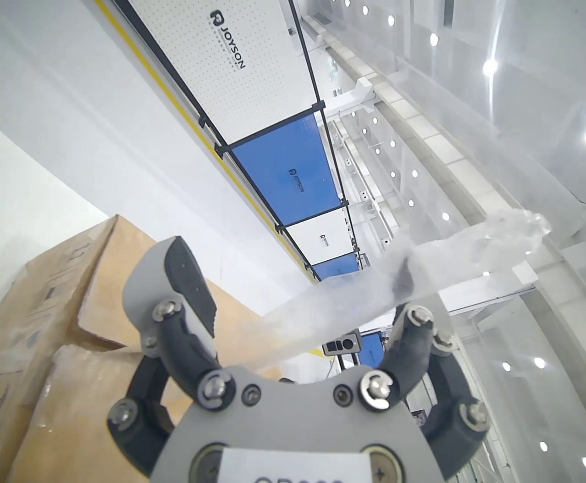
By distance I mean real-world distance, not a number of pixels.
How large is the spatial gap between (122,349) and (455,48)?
21.685ft

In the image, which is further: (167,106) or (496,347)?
(496,347)

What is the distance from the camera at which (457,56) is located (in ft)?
13.691

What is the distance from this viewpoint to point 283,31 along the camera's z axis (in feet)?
5.164

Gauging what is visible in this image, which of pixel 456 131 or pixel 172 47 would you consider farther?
pixel 456 131

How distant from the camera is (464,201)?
5.505 m

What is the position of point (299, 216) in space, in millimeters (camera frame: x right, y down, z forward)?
(43, -370, 3187)

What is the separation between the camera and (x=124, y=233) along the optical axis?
0.193 metres

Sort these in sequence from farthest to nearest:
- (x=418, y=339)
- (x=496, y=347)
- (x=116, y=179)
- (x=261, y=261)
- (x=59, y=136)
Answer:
(x=496, y=347) → (x=261, y=261) → (x=116, y=179) → (x=59, y=136) → (x=418, y=339)

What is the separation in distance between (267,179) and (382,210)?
5929 mm

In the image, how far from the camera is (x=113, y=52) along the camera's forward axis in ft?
4.070

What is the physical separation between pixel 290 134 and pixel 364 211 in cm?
559.2

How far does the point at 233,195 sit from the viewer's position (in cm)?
227.6

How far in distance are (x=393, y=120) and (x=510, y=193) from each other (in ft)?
12.508

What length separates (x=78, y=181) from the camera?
2.891 feet

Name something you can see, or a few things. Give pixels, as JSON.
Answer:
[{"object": "clear tape strip", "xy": [366, 292]}]

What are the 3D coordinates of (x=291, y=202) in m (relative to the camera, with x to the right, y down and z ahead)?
(-0.059, -0.536, 2.957)

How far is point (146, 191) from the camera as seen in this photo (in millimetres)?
1228
